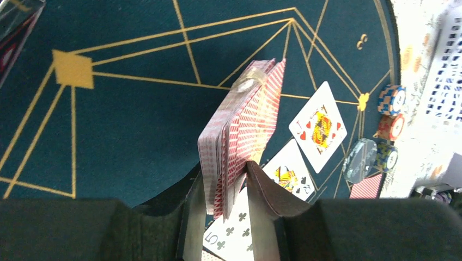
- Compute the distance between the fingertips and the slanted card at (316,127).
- Approx. 13.4 cm.
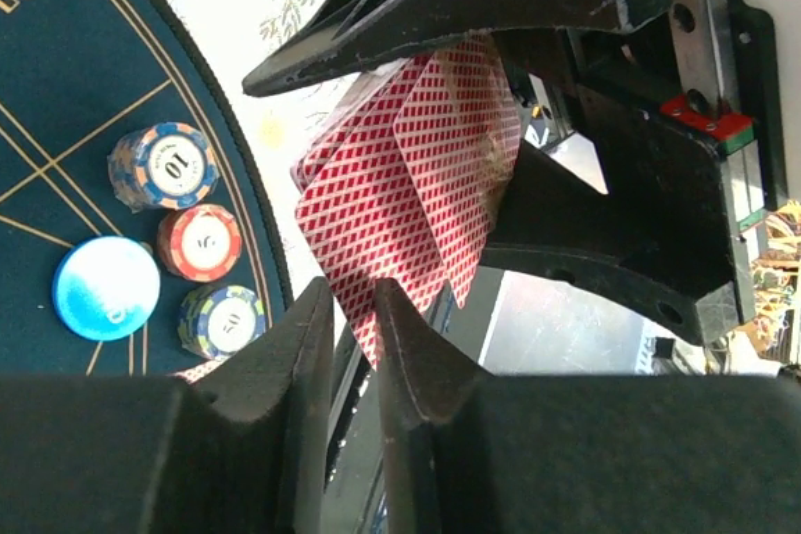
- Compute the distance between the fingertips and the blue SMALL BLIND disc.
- Approx. 18.0 cm.
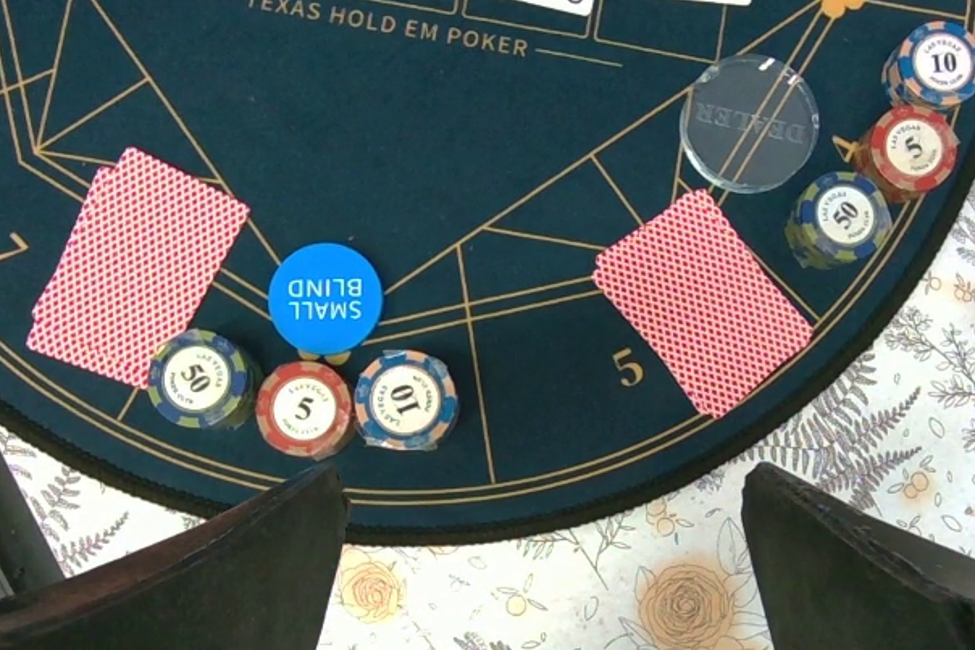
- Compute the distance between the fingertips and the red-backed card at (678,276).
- Approx. 19.6 cm.
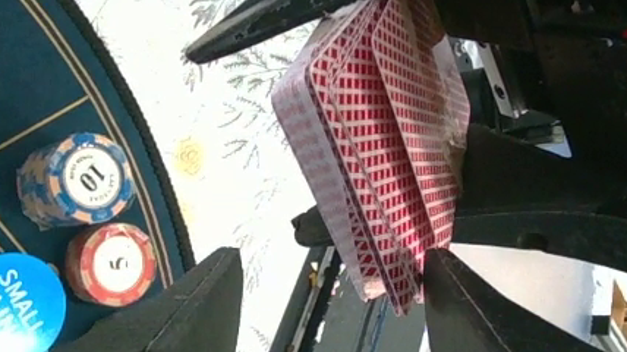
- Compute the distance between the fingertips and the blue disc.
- Approx. 19.3 cm.
